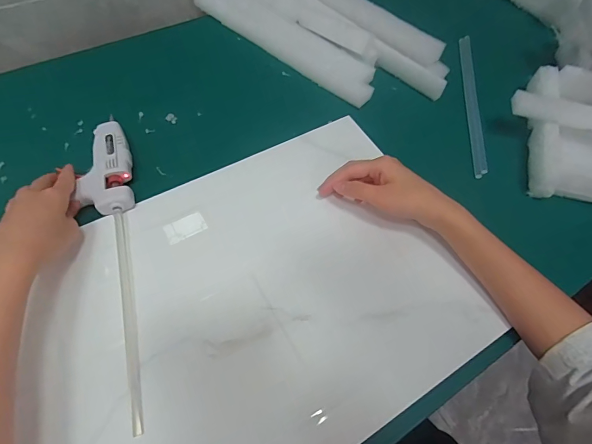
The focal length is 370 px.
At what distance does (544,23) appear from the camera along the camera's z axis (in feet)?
1.996

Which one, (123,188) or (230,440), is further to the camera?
(123,188)

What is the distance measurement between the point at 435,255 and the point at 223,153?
0.267 meters

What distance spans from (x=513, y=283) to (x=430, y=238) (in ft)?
0.290

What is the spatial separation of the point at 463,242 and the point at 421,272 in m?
0.051

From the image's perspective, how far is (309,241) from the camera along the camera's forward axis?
0.383m

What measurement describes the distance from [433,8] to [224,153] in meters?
0.479

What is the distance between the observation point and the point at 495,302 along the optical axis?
1.176 feet

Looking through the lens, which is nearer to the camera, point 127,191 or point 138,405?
point 138,405

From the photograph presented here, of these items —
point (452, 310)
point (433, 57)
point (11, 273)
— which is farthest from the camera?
point (433, 57)

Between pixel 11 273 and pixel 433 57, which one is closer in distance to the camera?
pixel 11 273

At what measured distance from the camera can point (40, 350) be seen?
317 mm

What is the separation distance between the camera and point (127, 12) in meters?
0.549

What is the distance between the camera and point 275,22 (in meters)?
0.544

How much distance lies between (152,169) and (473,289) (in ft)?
1.199

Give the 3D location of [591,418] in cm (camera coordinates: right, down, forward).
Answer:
(22.8, 15.1, 29.0)

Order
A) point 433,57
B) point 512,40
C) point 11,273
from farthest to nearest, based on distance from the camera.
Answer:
point 512,40
point 433,57
point 11,273

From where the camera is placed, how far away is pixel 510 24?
23.88 inches

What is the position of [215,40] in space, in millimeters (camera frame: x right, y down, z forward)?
(-115, -262, 530)

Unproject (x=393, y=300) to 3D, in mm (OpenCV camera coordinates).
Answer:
(93, 75, 359)

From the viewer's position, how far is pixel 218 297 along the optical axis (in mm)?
352

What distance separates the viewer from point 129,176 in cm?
39.7

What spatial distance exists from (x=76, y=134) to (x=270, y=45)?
288 millimetres
